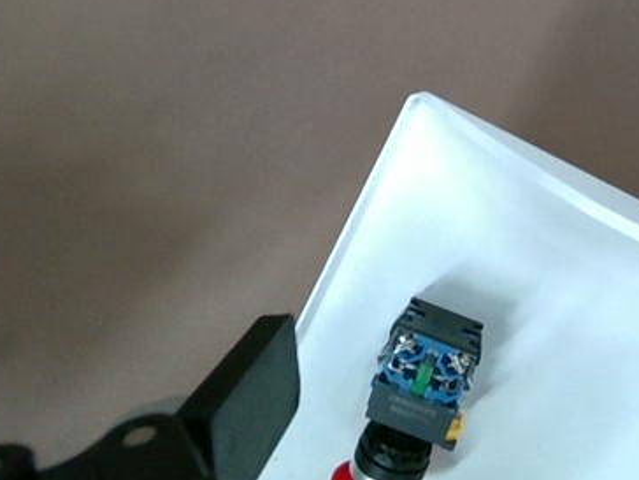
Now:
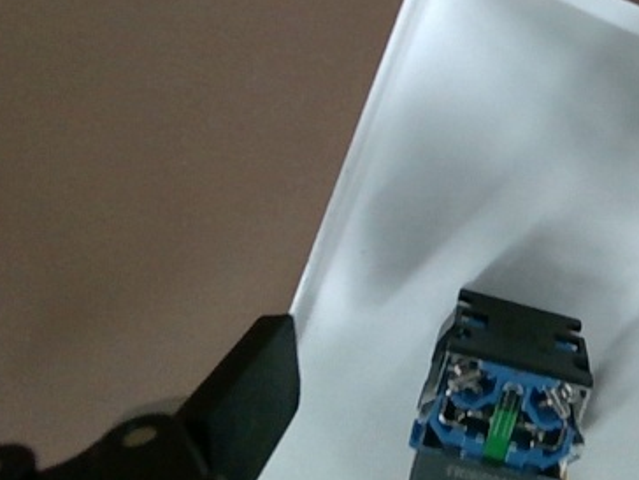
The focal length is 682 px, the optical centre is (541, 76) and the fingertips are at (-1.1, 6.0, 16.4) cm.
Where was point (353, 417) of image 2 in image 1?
[338, 371]
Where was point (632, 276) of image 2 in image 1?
[522, 300]
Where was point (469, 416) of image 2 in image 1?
[406, 367]
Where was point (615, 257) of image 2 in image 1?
[508, 286]
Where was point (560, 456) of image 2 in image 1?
[457, 396]
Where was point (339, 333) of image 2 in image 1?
[335, 318]
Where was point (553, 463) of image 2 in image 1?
[452, 400]
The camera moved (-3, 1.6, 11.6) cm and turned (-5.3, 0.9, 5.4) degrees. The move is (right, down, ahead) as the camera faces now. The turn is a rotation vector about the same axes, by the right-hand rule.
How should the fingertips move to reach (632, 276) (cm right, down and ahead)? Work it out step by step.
Match in image 1: (522, 300)
Lens distortion: small
With the camera's turn undone = (522, 300) rotated by (5.3, -0.9, -5.4) degrees = (530, 233)
Parallax in x = 530 - 632 = -102 px
Pixels from centre = 530 - 541 = -11 px
Depth = (focal length * move right - pixels from centre * move ahead) / parallax = (682 * (-3) - (-11) * 11.6) / (-102) = (-2046 - (-127.6)) / (-102) = -1918.4 / (-102) = 18.8 cm
Right of the camera = (x - centre x) * depth / focal length = (632 - 541) * 18.8 / 682 = 2.5 cm
Down from the camera = (y - centre y) * depth / focal length = (276 - 76) * 18.8 / 682 = 5.5 cm
Offset = (right, down, depth) - fingertips = (2.5, 5.5, 18.8) - (-1.1, 6.0, 16.4) = (3.6, -0.5, 2.4) cm
Would closing now pinch that exact spot? no
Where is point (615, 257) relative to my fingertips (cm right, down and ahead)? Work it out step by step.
Match in image 1: (508, 286)
Lens distortion: small
With the camera's turn undone = (508, 286) rotated by (5.3, -0.9, -5.4) degrees = (515, 221)
Parallax in x = 515 - 615 = -100 px
Pixels from centre = 515 - 541 = -26 px
Depth = (focal length * move right - pixels from centre * move ahead) / parallax = (682 * (-3) - (-26) * 11.6) / (-100) = (-2046 - (-301.6)) / (-100) = -1744.4 / (-100) = 17.4 cm
Right of the camera = (x - centre x) * depth / focal length = (615 - 541) * 17.4 / 682 = 1.9 cm
Down from the camera = (y - centre y) * depth / focal length = (257 - 76) * 17.4 / 682 = 4.6 cm
Offset = (right, down, depth) - fingertips = (1.9, 4.6, 17.4) - (-1.1, 6.0, 16.4) = (3.0, -1.4, 1.0) cm
Would closing now pinch that exact spot? maybe
